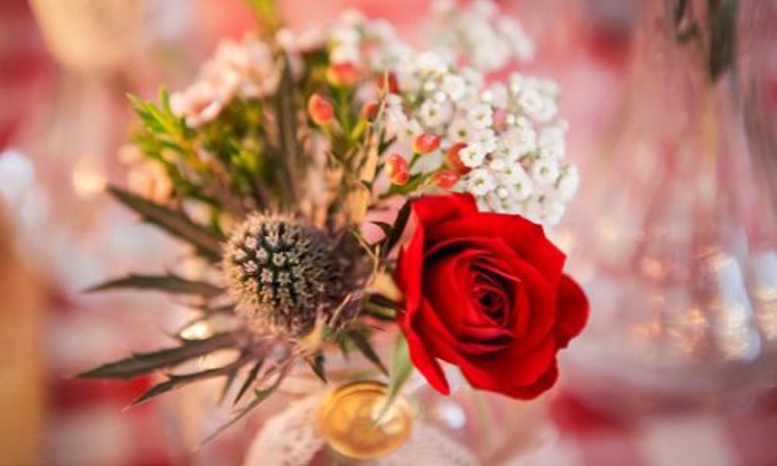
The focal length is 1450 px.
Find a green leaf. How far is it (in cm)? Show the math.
Location: (160, 358)
Endpoints: (78, 376), (236, 339)
Size in pixels = sqrt((236 - 78)^2 + (376 - 339)^2) = 162 px
Real size: about 4.3 cm
Distance from the camera = focal length * real size / size in pixels = 1450 * 4.3 / 162 = 38.5 cm
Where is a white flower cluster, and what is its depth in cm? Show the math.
Location: (488, 135)
Endpoints: (397, 70), (574, 193)
Size in pixels = sqrt((574 - 397)^2 + (193 - 70)^2) = 216 px
Real size: about 5.5 cm
Distance from the camera = focal length * real size / size in pixels = 1450 * 5.5 / 216 = 36.9 cm
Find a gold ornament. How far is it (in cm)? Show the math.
Location: (364, 421)
Endpoints: (319, 413), (409, 427)
Size in pixels = sqrt((409 - 319)^2 + (427 - 413)^2) = 91 px
Real size: about 2.5 cm
Distance from the camera = focal length * real size / size in pixels = 1450 * 2.5 / 91 = 39.8 cm
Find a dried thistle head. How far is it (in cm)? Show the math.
Location: (282, 274)
Endpoints: (236, 227), (327, 319)
Size in pixels = sqrt((327 - 236)^2 + (319 - 227)^2) = 129 px
Real size: about 3.3 cm
Distance from the camera = focal length * real size / size in pixels = 1450 * 3.3 / 129 = 37.1 cm
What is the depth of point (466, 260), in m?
0.348
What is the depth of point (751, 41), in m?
0.427
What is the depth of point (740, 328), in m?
0.468
